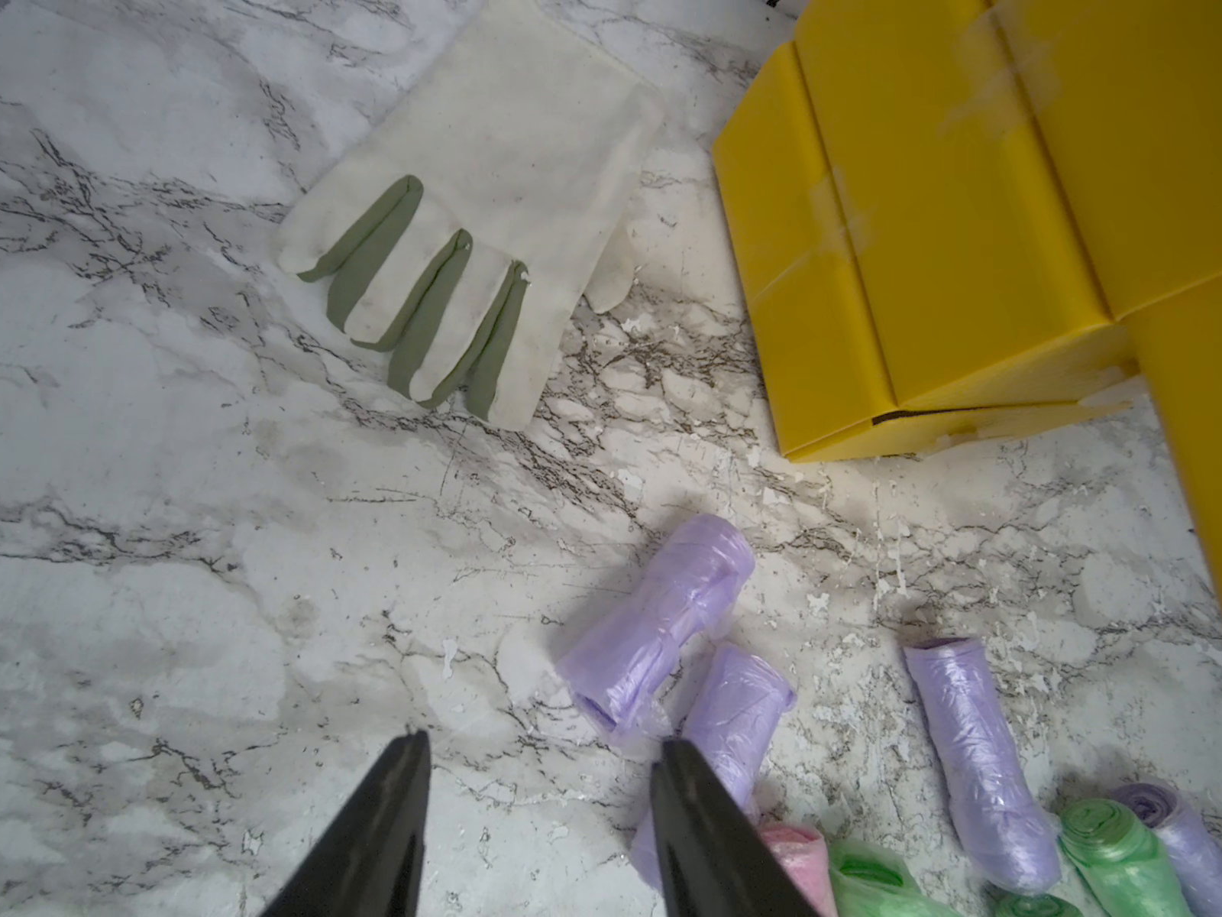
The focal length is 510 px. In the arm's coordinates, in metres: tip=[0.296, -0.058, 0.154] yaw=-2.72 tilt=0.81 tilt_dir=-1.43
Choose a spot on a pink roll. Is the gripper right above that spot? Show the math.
Pink roll: pixel (800, 851)
Going straight down, the gripper lands at: (447, 690)
Gap right in the image: about 0.147 m
Gap up in the image: about -0.061 m
Image right, in the arm's axes = (cos(yaw), sin(yaw)) = (cos(-2.72), sin(-2.72)) = (-0.912, -0.409)
Image up, in the arm's axes = (-sin(yaw), cos(yaw)) = (0.409, -0.912)
Move = gap right * image right + gap up * image up = 0.147 * (-0.912, -0.409) + (-0.061) * (0.409, -0.912) = (-0.159, -0.004) m
Goal = tip + move = (0.296, -0.058) + (-0.159, -0.004) = (0.137, -0.062) m
Distance to move = sqrt((-0.159)^2 + (-0.004)^2) = 0.159 m
Lined up (within 0.02 m)? 0.159 >= 0.02, so no
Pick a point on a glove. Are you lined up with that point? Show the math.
Glove: pixel (460, 218)
Going straight down, the gripper lands at: (447, 690)
Gap right in the image: about -0.004 m
Gap up in the image: about 0.218 m
Image right, in the arm's axes = (cos(yaw), sin(yaw)) = (cos(-2.72), sin(-2.72)) = (-0.912, -0.409)
Image up, in the arm's axes = (-sin(yaw), cos(yaw)) = (0.409, -0.912)
Move = gap right * image right + gap up * image up = -0.004 * (-0.912, -0.409) + 0.218 * (0.409, -0.912) = (0.093, -0.197) m
Goal = tip + move = (0.296, -0.058) + (0.093, -0.197) = (0.389, -0.255) m
Distance to move = sqrt(0.093^2 + (-0.197)^2) = 0.218 m
Lined up (within 0.02 m)? 0.218 >= 0.02, so no
